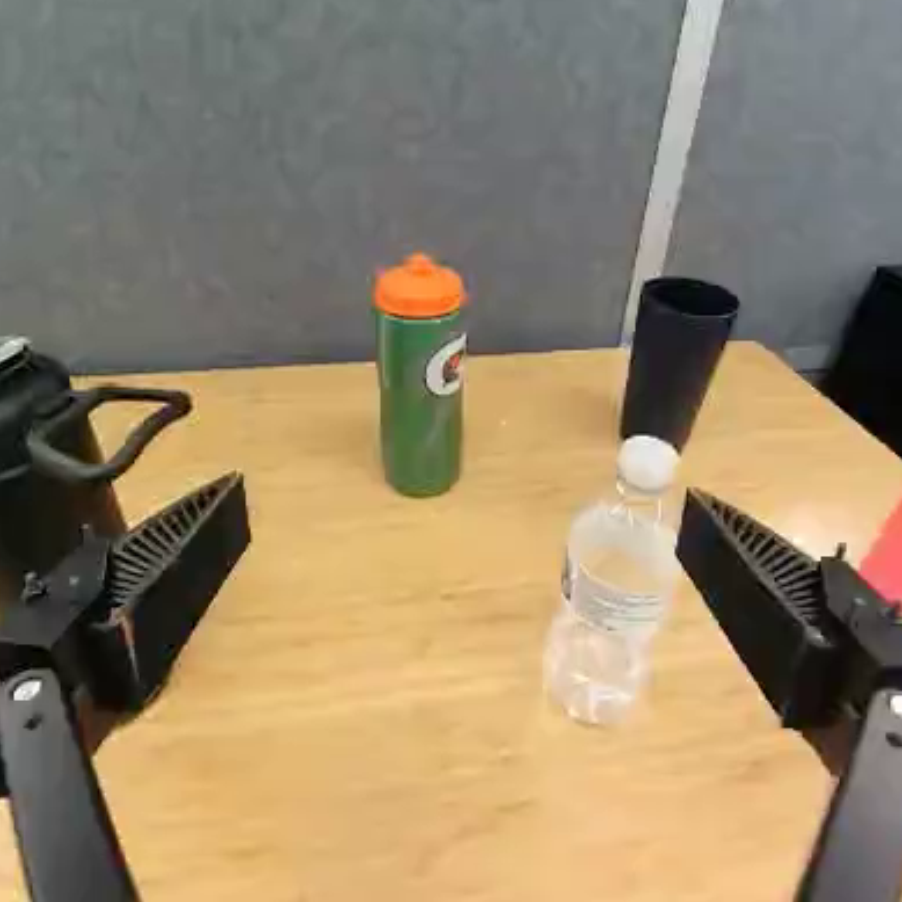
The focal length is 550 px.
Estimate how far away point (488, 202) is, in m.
0.67
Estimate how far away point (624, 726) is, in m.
0.36
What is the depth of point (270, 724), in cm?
35.1
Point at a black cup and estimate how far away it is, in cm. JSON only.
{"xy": [678, 360], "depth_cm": 51.2}
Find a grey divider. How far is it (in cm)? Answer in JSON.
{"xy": [256, 140], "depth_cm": 59.5}
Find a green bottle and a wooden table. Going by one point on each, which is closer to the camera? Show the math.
Green bottle: pixel (420, 399), depth ≈ 46.1 cm
Wooden table: pixel (372, 766), depth ≈ 33.3 cm
Comparison: 33.3 < 46.1
Answer: wooden table
